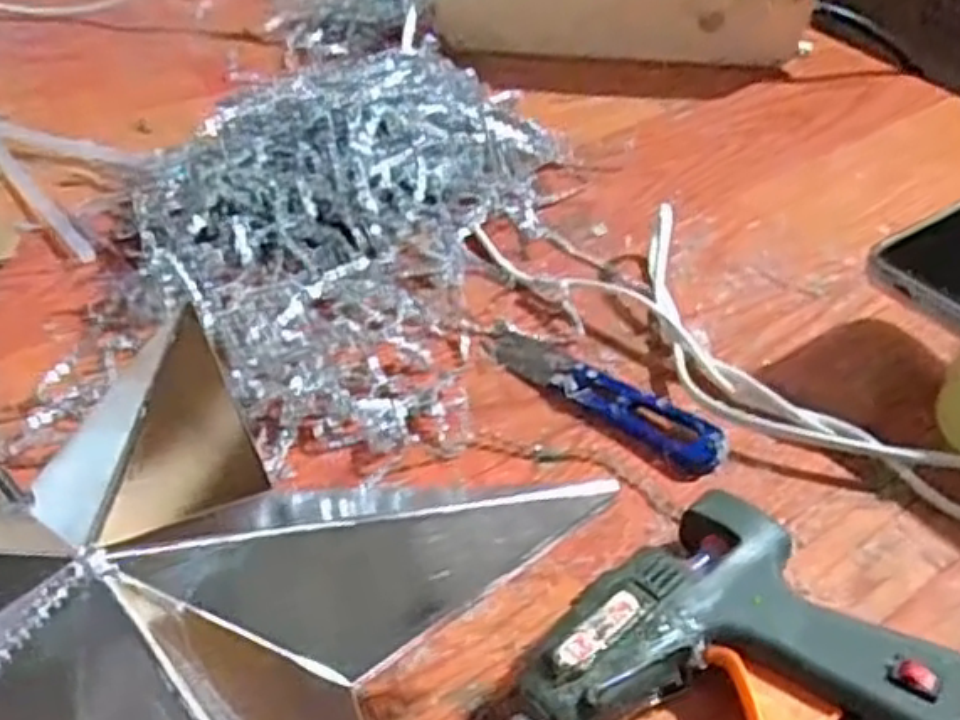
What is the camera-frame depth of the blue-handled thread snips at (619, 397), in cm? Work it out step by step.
Opposite edges: (486, 340), (722, 462)
Real span parallel to the image plane ~ 11.0 cm
Span in the image = sqrt((722 - 486)**2 + (462 - 340)**2) = 266 px
Focal length ~ 1010 px
Depth = focal length * real span / span in the image = 1010 * 11.0 / 266 = 41.8 cm
